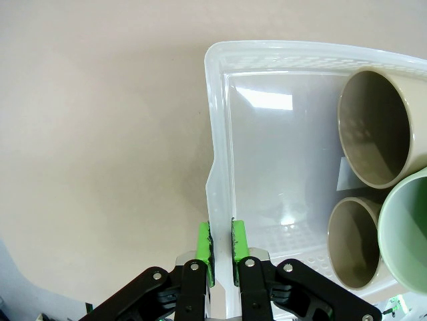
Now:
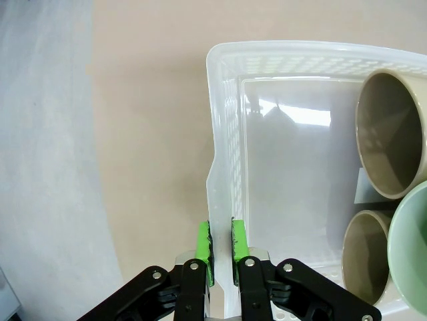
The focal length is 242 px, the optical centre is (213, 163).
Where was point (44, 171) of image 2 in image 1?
out of view
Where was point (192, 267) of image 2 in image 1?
on the gripper
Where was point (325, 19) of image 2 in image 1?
[38, 30]
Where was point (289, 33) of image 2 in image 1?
[21, 49]
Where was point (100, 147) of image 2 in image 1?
out of view
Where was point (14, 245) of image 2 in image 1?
out of view
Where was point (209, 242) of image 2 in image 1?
on the gripper
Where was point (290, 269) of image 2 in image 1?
on the gripper
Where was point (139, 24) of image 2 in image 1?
out of view
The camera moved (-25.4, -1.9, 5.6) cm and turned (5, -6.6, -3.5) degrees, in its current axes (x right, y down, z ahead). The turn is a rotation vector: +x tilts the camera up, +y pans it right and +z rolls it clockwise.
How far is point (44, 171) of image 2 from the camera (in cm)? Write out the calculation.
In image 1: out of view, so can't triangulate
Depth by eye ~ 131.4 cm
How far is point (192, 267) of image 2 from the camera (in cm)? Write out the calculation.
In image 1: it moves with the camera, so can't triangulate
Depth by eye ~ 10.0 cm
